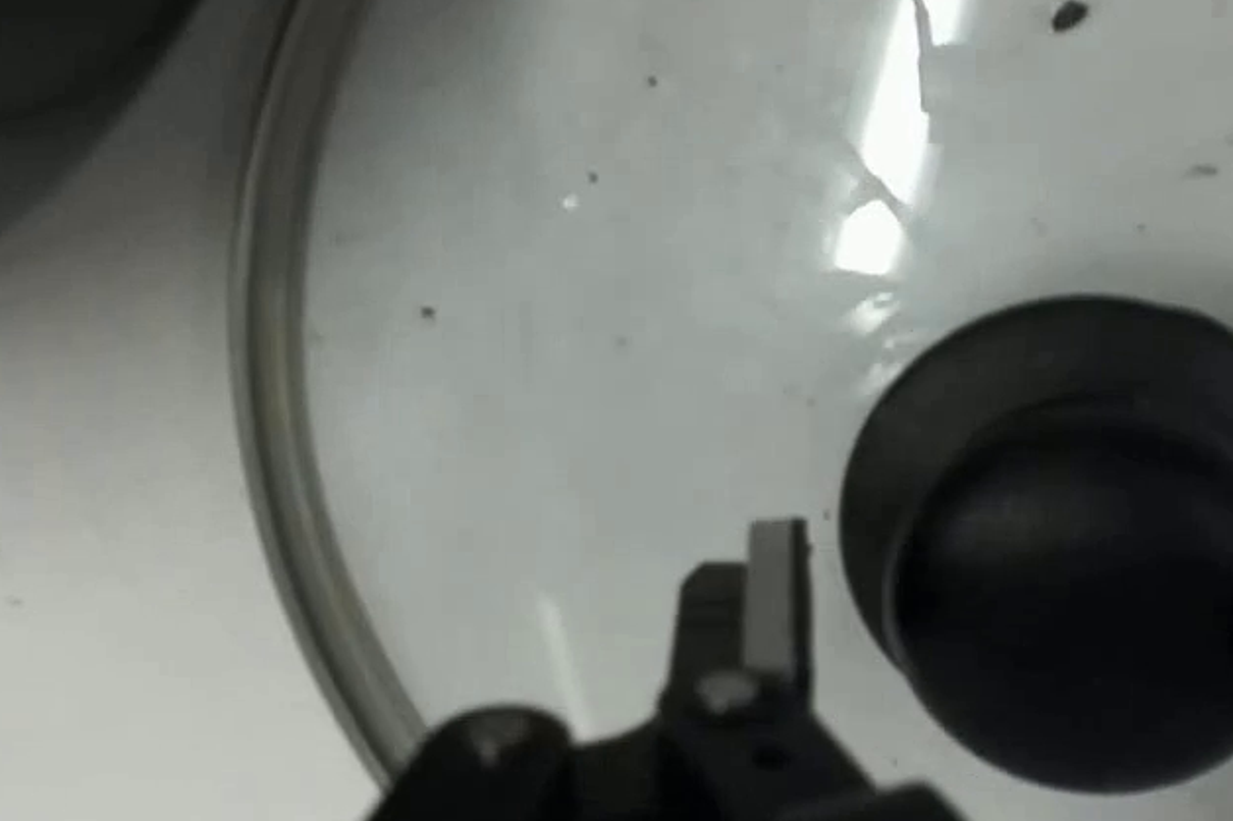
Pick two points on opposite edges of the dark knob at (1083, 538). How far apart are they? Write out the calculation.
Physical size ≈ 5.8 cm
Edges: (1022, 779), (1144, 303)
Size in pixels = √((1144 − 1022)² + (779 − 303)²) = 491 px
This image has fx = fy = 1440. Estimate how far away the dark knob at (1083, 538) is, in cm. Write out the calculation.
Distance = focal length × physical size / size in pixels = 1440 × 5.8 / 491 = 17.0 cm
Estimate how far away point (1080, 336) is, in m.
0.17
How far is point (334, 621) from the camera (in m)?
0.24
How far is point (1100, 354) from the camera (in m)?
0.17
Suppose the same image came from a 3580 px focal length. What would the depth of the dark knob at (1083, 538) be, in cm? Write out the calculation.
Distance = focal length × physical size / size in pixels = 3580 × 5.8 / 491 = 42.3 cm
